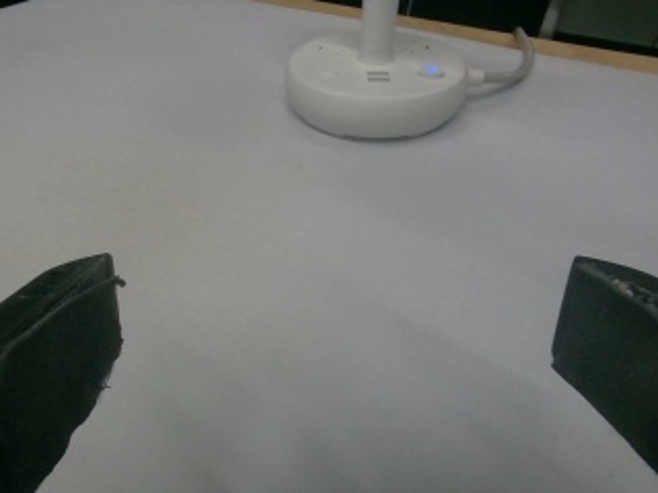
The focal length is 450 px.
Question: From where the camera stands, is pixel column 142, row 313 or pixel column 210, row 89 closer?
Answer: pixel column 142, row 313

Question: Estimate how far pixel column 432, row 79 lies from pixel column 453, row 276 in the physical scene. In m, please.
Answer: ~0.137 m

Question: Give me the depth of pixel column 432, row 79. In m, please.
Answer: ~0.275 m

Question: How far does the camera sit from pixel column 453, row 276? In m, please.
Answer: ~0.198 m

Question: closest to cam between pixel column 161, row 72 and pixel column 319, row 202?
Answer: pixel column 319, row 202

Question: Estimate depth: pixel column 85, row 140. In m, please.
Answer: ~0.273 m

